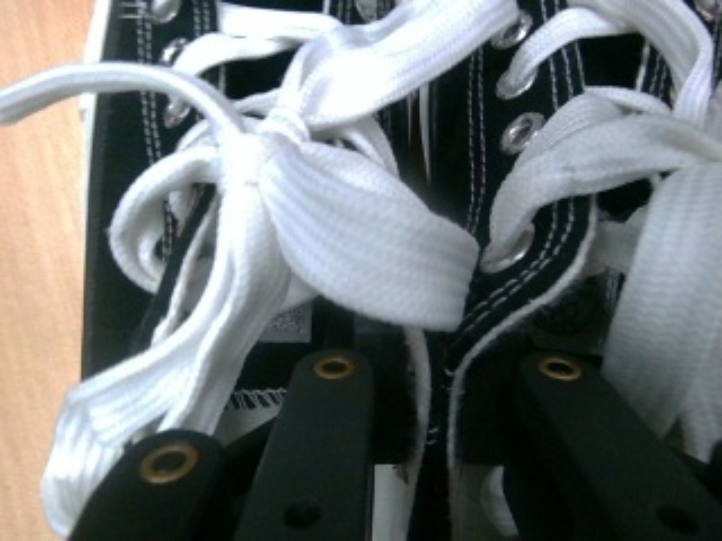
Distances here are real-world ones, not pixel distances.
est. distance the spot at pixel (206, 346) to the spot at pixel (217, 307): 0.7 centimeters
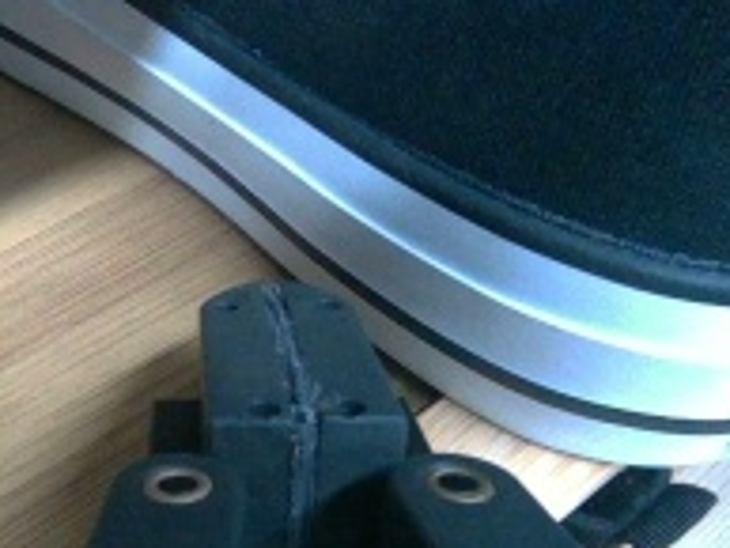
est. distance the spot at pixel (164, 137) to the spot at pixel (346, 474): 7.2 centimeters
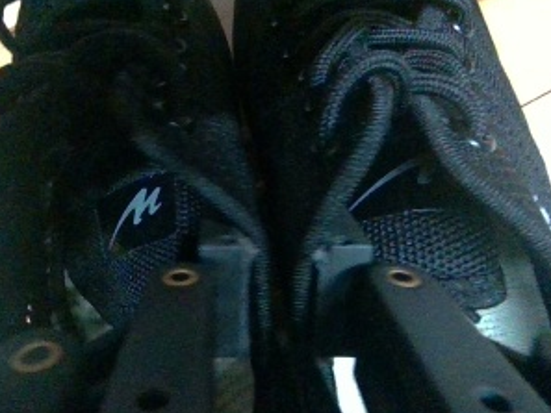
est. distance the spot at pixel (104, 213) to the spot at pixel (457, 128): 8.4 centimeters
